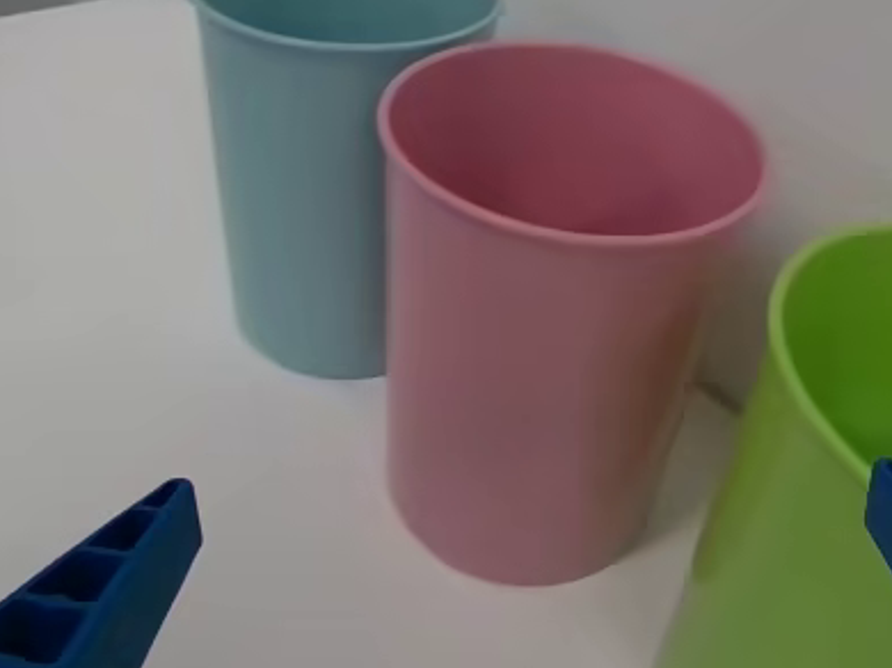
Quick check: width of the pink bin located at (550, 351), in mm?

141 mm.

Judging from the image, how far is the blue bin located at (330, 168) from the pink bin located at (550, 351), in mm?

172 mm.

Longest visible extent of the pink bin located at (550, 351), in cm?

26.7 cm.

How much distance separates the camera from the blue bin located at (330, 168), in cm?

45.7 cm.

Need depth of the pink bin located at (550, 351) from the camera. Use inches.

13.8 in.

